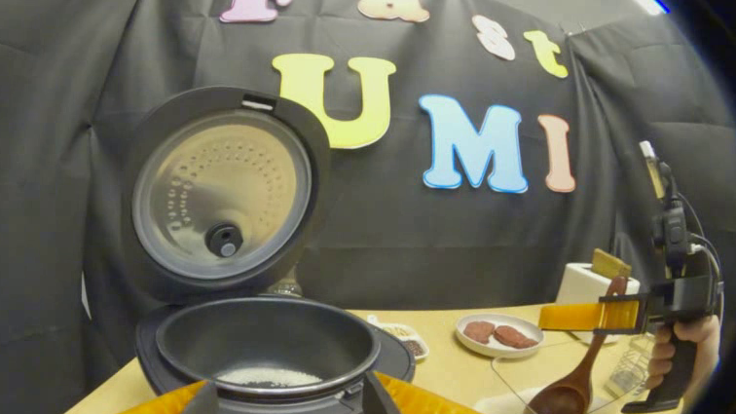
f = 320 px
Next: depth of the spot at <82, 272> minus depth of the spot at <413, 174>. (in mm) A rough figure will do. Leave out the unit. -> -362
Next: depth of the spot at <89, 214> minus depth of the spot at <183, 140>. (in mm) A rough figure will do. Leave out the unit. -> 326
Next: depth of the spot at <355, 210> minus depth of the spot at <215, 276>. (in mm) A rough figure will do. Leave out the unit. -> 494
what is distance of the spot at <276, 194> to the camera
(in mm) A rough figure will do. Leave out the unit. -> 373
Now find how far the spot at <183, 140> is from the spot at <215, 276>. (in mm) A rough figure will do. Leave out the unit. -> 194
